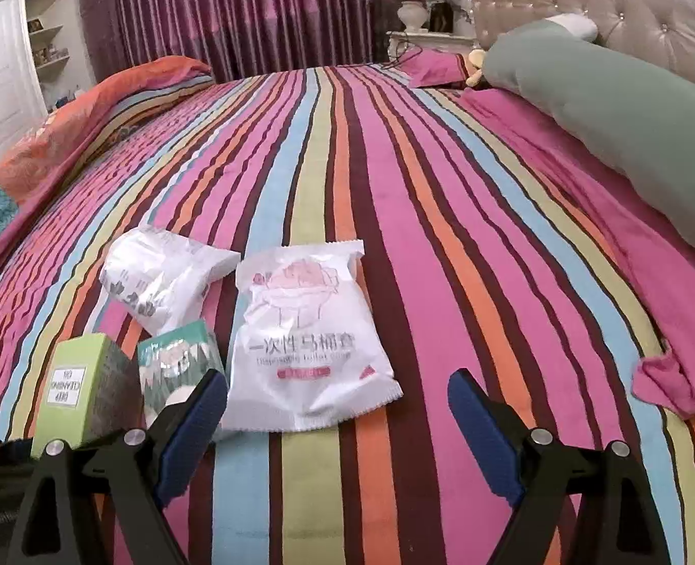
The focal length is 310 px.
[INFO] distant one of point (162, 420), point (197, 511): point (197, 511)
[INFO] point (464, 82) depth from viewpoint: 636 mm
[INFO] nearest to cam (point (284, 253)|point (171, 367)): point (171, 367)
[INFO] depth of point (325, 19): 1774 mm
